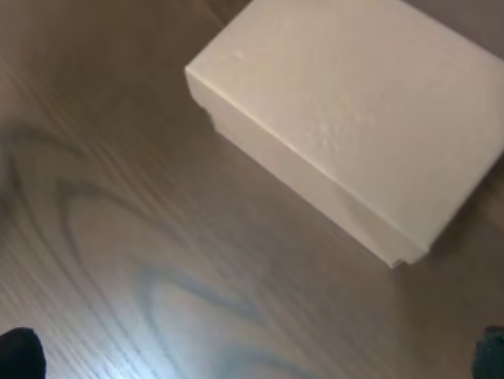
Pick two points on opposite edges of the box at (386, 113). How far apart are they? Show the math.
Real size ≈ 19.3 cm
Endpoints: (247, 8), (477, 182)
Size in pixels = √((477 − 247)² + (182 − 8)²) = 288 px
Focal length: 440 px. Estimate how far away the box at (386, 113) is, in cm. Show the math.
Distance = focal length × real size ÷ size in pixels = 440 × 19.3 ÷ 288 = 29.5 cm
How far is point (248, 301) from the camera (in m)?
0.36
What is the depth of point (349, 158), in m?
0.27
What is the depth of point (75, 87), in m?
0.43
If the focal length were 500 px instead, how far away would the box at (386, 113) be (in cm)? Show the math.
Distance = focal length × real size ÷ size in pixels = 500 × 19.3 ÷ 288 = 33.5 cm
